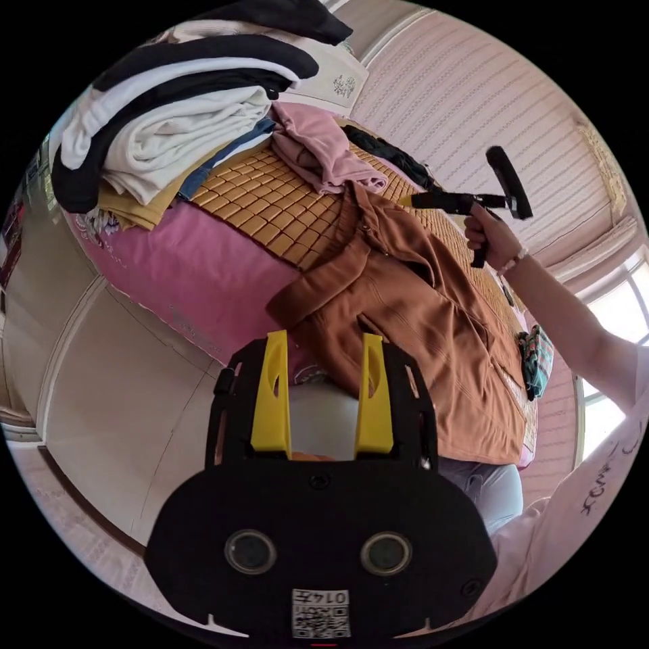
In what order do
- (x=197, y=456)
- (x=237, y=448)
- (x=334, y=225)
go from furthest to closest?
1. (x=197, y=456)
2. (x=334, y=225)
3. (x=237, y=448)

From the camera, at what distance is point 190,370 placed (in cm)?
54.1

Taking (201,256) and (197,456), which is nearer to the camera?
(201,256)

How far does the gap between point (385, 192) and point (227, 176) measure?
1.456 feet

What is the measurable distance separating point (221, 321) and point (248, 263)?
77mm

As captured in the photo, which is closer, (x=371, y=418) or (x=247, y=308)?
(x=371, y=418)

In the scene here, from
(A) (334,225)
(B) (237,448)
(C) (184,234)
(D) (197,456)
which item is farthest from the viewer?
(D) (197,456)

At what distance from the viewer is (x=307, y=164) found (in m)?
0.297

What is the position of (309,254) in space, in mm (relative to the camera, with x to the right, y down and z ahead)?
(-23, -103, 246)

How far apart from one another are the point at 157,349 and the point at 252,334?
579 millimetres

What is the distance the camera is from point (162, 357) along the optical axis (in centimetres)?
50.3

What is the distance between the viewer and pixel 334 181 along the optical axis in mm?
304

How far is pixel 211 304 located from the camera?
0.199 meters

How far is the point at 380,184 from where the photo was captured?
0.393 m

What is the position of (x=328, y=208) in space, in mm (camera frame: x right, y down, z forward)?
(3, -221, 303)

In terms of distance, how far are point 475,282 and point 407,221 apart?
468 mm

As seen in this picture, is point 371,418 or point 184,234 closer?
point 371,418

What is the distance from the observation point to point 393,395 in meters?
0.079

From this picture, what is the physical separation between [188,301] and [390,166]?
99.9 cm

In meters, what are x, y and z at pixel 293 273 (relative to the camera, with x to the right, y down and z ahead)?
(-0.042, -0.072, 0.229)

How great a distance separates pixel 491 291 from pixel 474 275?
0.214m

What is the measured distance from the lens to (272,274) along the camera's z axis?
219 mm

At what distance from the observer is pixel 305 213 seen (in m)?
0.273
